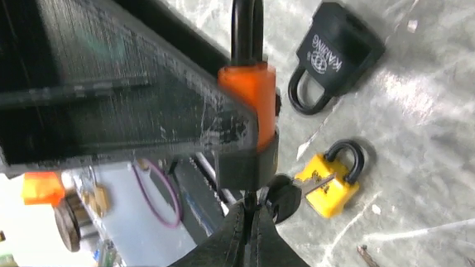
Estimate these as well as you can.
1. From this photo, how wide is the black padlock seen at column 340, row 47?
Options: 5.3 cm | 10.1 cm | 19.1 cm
5.3 cm
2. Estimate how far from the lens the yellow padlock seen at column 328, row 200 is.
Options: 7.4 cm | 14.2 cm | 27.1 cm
27.1 cm
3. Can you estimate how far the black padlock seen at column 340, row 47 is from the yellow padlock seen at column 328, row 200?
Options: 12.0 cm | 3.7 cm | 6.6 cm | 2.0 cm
12.0 cm
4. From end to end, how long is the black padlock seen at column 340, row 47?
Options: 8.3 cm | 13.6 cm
8.3 cm
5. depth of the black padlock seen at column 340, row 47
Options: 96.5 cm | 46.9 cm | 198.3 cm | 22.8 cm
22.8 cm
